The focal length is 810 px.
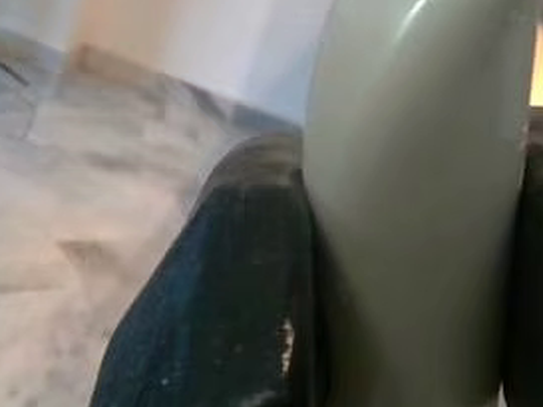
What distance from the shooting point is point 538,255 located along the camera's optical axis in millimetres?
67

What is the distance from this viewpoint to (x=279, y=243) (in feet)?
0.21

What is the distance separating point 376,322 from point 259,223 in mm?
17

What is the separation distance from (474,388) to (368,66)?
35mm

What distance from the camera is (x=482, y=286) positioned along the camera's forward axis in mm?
73

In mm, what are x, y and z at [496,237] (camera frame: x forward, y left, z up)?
(71, -20, -3)

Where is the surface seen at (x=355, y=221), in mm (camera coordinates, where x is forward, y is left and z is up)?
(70, -7, -2)

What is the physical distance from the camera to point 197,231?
0.230 feet

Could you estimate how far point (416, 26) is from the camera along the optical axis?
6.4 cm

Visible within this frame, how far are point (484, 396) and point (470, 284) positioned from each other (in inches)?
0.67

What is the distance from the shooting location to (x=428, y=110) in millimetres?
65

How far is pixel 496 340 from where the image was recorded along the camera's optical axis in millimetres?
78

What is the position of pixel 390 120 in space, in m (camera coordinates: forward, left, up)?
(0.066, -0.010, 0.007)

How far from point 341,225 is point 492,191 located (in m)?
0.01

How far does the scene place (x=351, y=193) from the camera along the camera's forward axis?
0.229 feet

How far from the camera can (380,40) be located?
0.219 ft

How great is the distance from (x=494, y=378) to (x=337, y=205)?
1.06 inches
